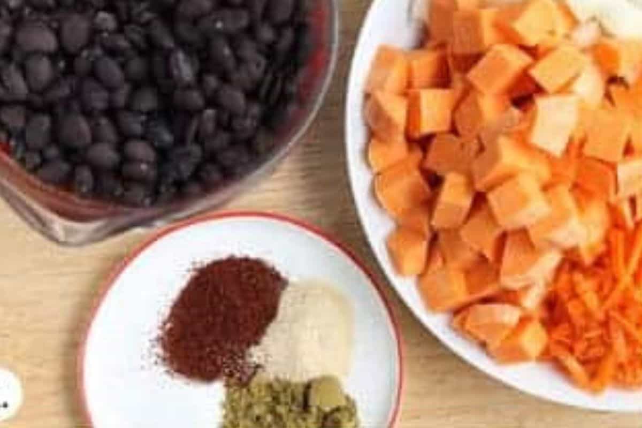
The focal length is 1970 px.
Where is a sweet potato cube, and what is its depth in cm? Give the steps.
Position in the image: (507, 163)
Edge pixels: (472, 168), (546, 158)
Size in the image = √((546 - 472)² + (168 - 158)²) = 75 px
Physical size ≈ 2.4 cm
Depth = focal length × physical size / size in the image = 1970 × 2.4 / 75 = 63.0 cm
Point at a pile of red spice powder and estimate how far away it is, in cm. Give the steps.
Position in the image: (220, 319)
Edge pixels: (179, 372), (265, 263)
Size in the image = √((265 - 179)² + (372 - 263)²) = 139 px
Physical size ≈ 4.8 cm
Depth = focal length × physical size / size in the image = 1970 × 4.8 / 139 = 68.0 cm
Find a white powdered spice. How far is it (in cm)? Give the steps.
Position in the image: (308, 335)
Edge pixels: (275, 377), (339, 291)
Size in the image = √((339 - 275)² + (377 - 291)²) = 107 px
Physical size ≈ 3.7 cm
Depth = focal length × physical size / size in the image = 1970 × 3.7 / 107 = 68.1 cm
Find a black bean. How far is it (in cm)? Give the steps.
Position in the image: (36, 38)
Edge pixels: (16, 32), (57, 44)
Size in the image = √((57 - 16)² + (44 - 32)²) = 43 px
Physical size ≈ 1.3 cm
Depth = focal length × physical size / size in the image = 1970 × 1.3 / 43 = 59.6 cm
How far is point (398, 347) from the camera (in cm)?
67.4
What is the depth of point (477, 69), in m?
0.630
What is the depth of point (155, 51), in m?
0.630
